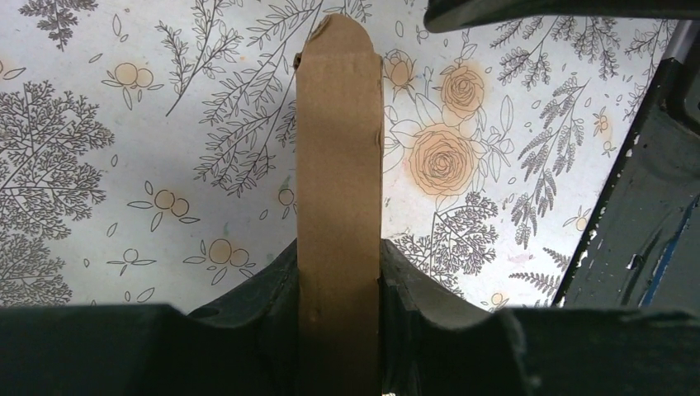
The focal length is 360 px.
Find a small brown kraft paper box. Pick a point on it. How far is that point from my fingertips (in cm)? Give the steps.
Where the fingertips would meet: pixel (346, 246), depth: about 14.9 cm
Small brown kraft paper box: pixel (338, 62), depth: about 9.8 cm
Forward = object depth - fingertip depth = 9.8 - 14.9 = -5.1 cm
Right of the fingertips: about -0.1 cm
Down from the fingertips: about -5.7 cm
Straight-line distance = sqrt(forward^2 + right^2 + down^2) = sqrt((-5.1)^2 + (-0.1)^2 + (-5.7)^2) = 7.6 cm
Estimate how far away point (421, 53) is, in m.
0.19
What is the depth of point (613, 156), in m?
0.22
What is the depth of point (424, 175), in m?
0.20
